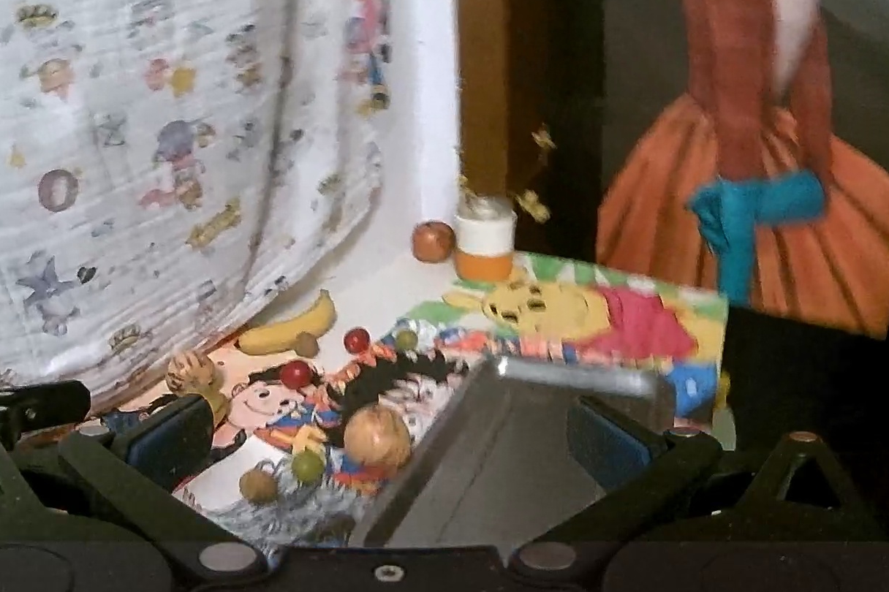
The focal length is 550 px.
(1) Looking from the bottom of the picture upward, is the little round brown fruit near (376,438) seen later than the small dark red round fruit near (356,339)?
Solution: no
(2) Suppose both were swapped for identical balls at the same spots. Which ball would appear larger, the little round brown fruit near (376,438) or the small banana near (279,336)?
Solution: the little round brown fruit
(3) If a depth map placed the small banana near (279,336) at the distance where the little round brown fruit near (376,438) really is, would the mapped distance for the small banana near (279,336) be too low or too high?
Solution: too low
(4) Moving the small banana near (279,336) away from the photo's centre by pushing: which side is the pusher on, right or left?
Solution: right
